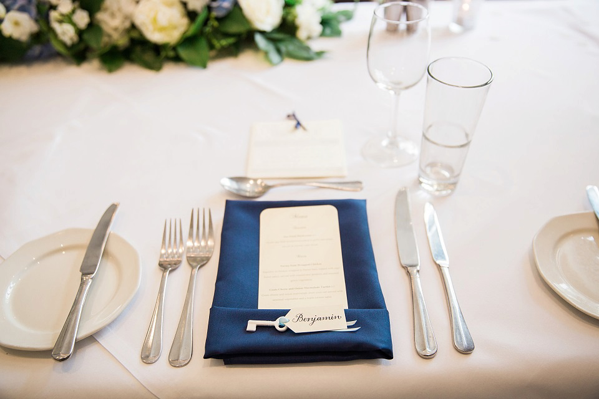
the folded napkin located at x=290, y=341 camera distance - 59 centimetres
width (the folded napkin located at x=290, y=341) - 18 centimetres
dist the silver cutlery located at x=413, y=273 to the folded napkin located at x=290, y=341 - 17 centimetres
